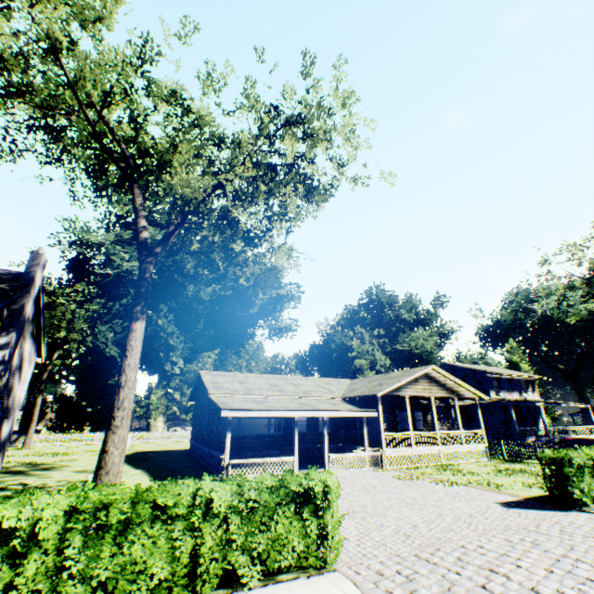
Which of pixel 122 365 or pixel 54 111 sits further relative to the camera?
pixel 54 111

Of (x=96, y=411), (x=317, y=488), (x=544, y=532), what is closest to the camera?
(x=317, y=488)

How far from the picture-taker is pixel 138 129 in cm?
1231

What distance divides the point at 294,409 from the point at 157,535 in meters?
12.1

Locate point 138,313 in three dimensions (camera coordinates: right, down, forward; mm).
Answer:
(-5382, 552, 10102)

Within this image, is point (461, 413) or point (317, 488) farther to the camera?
point (461, 413)

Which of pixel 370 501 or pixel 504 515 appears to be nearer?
pixel 504 515

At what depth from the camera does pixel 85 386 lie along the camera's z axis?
50656mm

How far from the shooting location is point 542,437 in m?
30.2

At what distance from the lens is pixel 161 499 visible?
210 inches

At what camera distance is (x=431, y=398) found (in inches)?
877

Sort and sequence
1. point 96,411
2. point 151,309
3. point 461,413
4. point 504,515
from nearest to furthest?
point 504,515, point 461,413, point 151,309, point 96,411

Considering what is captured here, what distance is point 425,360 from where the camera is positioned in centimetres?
5538

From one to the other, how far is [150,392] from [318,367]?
31.1 m

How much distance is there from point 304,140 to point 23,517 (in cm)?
1651

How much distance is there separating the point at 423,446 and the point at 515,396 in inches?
1035

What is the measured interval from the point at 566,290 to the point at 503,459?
24.6 m

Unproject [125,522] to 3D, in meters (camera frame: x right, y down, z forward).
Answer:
(-3.00, 3.95, 5.21)

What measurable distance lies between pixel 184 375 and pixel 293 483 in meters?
76.6

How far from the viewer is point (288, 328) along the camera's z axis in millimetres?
54531

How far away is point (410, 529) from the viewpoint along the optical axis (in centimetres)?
866

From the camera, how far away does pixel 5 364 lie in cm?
1555

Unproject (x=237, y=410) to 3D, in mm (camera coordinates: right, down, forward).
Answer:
(-3234, 6143, 16047)
